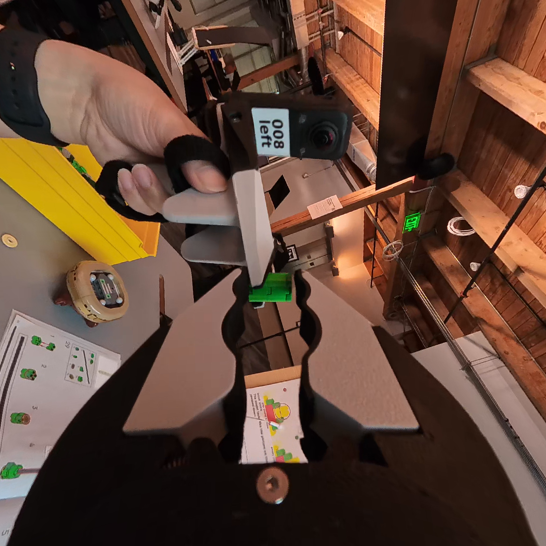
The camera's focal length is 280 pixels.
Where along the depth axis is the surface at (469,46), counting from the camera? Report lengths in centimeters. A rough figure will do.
265 cm
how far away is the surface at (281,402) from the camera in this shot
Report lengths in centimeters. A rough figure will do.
51 cm
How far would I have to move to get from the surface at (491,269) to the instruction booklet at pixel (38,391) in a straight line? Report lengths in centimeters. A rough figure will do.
460 cm
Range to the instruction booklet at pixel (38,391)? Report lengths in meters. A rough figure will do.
0.32 m
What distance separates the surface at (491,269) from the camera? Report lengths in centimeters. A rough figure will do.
364 cm
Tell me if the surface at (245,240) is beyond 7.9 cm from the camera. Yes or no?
yes
